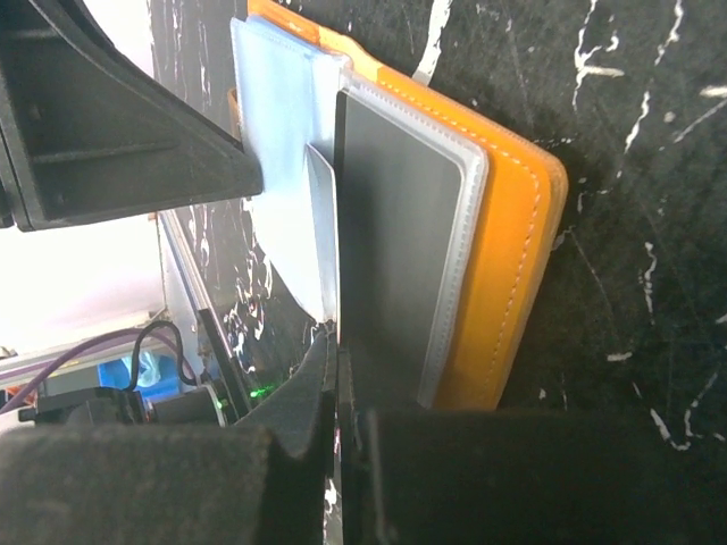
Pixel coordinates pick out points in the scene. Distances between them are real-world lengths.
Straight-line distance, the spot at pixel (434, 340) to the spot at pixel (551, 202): 4.6 cm.
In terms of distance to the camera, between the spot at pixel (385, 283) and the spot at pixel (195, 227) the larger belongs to the spot at pixel (195, 227).
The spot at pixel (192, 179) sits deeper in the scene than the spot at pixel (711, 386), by 11.3 cm.
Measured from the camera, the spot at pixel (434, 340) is 11.5 cm away.
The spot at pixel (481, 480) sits 3.1 cm from the camera.
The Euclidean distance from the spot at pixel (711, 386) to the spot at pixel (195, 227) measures 39.0 cm.
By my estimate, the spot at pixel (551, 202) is 8.1 cm from the camera.
